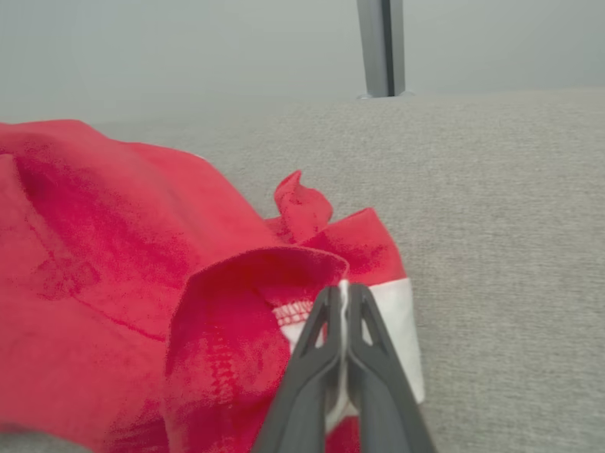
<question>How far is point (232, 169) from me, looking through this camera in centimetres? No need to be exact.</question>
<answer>27 centimeters.</answer>
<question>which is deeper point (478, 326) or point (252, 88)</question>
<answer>Point (252, 88).</answer>
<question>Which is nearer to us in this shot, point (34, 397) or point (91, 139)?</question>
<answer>Point (34, 397).</answer>
